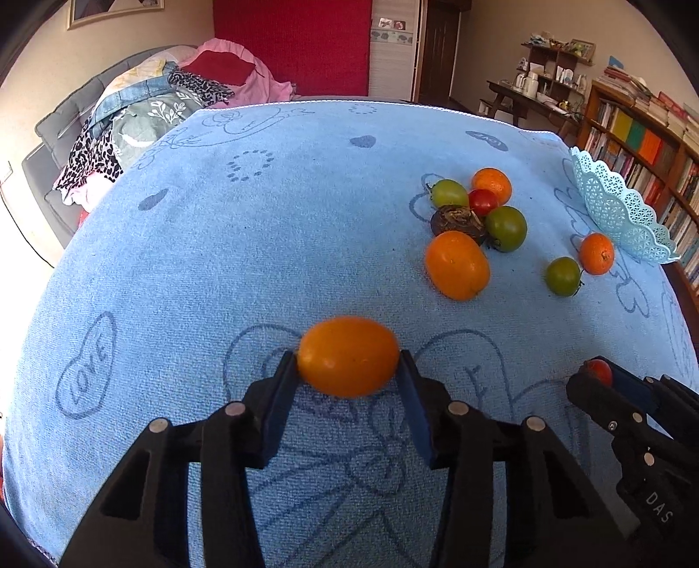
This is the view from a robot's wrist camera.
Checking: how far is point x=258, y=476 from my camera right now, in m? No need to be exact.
0.09 m
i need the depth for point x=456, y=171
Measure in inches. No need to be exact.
10 in
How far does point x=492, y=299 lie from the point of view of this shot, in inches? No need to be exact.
6 in
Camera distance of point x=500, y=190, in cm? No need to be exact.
20 cm
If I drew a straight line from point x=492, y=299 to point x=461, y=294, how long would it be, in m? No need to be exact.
0.03 m
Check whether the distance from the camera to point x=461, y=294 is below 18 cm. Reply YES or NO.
YES
